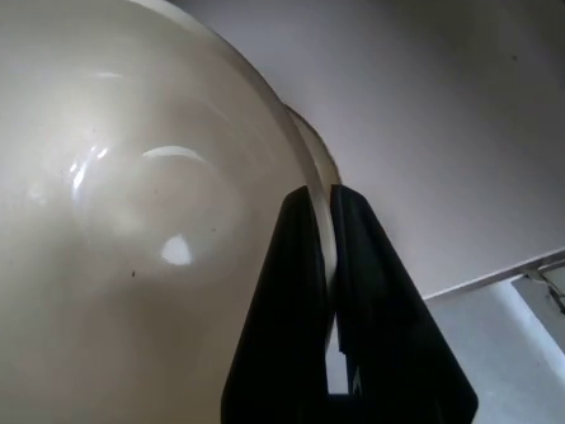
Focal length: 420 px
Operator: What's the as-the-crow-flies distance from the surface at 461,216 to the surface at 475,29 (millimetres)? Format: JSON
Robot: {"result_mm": 85}
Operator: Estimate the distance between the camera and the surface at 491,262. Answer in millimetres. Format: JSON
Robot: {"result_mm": 172}
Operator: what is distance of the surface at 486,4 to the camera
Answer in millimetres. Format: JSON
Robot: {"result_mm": 183}
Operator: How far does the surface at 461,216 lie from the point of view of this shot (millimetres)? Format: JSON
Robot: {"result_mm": 177}
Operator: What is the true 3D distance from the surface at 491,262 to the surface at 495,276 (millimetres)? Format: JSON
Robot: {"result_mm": 8}
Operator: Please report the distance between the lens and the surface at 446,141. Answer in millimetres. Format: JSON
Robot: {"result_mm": 182}
